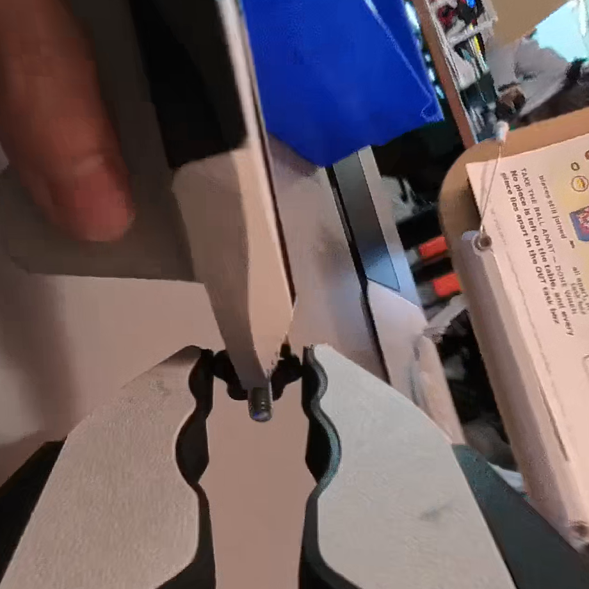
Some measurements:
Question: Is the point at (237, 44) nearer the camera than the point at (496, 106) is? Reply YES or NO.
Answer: YES

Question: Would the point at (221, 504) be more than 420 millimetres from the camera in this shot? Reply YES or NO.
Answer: NO

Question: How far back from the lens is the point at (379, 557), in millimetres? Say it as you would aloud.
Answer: sixty-nine millimetres

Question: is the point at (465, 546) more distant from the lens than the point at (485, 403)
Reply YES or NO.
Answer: NO

